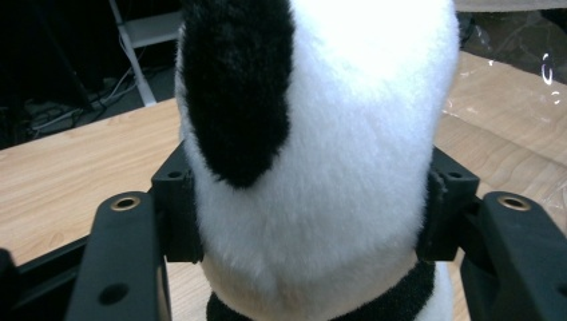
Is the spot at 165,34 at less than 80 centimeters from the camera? no
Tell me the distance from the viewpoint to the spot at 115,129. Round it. approx. 38 centimeters
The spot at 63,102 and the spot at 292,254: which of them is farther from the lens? the spot at 63,102
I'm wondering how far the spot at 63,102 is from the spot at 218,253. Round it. approx. 182 centimeters
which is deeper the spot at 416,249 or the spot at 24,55 the spot at 24,55
